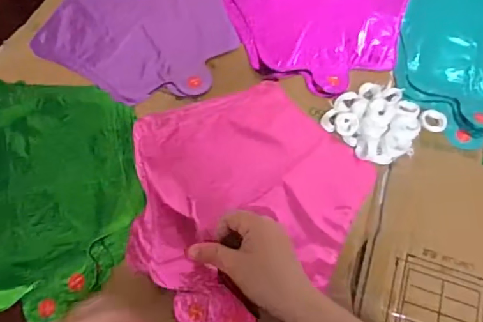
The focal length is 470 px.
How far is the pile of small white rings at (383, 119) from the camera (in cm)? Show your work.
Opposite edges: (320, 119), (446, 127)
Real span ≈ 13.7 cm
Span in pixels = √((446 − 320)² + (127 − 119)²) = 126 px
Distance from the camera = focal length × real span ÷ span in pixels = 470 × 13.7 ÷ 126 = 51.1 cm
